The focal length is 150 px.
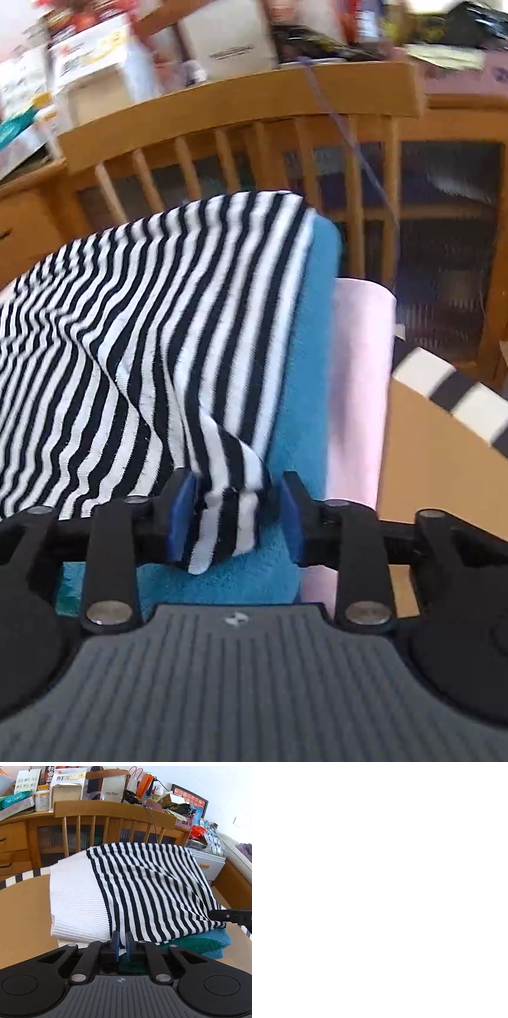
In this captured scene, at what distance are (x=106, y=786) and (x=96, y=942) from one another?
67.4cm

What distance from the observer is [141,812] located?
0.520 meters

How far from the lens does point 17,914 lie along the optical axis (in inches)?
8.33

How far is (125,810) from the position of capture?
511 mm

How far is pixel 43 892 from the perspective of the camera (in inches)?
10.40

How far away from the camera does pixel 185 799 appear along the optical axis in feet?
3.005

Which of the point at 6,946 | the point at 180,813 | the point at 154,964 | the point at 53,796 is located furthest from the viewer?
the point at 180,813

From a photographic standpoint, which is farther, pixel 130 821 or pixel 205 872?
pixel 205 872

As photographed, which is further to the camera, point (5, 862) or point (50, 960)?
point (5, 862)

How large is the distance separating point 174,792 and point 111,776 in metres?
0.608

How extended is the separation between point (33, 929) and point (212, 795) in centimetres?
154.4

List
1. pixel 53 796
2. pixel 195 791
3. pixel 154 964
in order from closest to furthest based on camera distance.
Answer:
pixel 154 964
pixel 53 796
pixel 195 791

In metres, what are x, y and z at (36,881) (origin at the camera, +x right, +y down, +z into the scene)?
(-0.198, -0.025, 0.281)

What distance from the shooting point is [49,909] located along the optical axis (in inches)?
9.39

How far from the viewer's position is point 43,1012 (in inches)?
1.27

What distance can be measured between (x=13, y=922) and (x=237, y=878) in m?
1.349

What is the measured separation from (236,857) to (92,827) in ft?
3.725

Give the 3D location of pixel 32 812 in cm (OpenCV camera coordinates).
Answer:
(-39.8, -35.4, 47.0)

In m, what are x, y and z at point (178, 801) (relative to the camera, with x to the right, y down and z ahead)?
(0.249, -0.430, 0.559)

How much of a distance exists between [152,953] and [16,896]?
0.943ft

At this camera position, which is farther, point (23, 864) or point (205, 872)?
point (205, 872)

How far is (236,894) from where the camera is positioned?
952mm

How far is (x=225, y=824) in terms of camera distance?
3.856 ft
